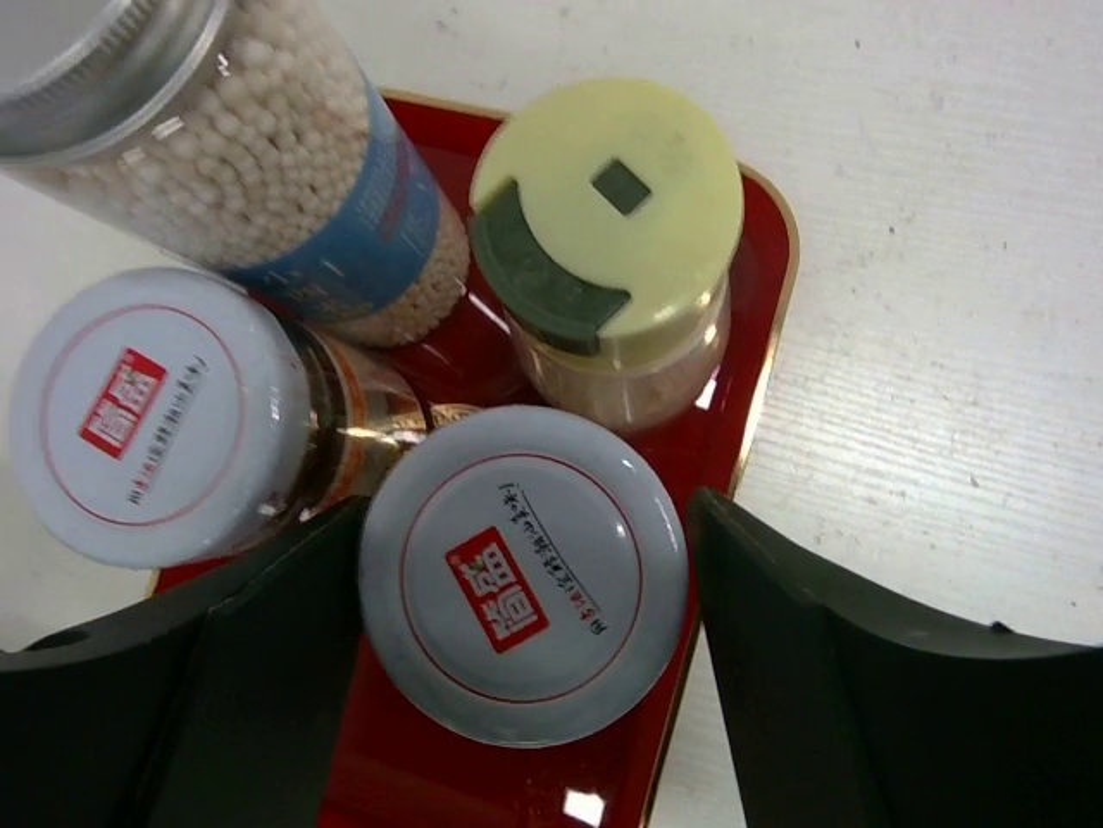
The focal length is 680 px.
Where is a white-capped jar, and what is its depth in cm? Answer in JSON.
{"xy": [185, 423], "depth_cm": 13.2}
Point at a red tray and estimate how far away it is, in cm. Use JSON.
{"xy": [404, 771], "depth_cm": 21.4}
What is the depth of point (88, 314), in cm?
13.7
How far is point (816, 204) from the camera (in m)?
0.22
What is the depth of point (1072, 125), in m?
0.21
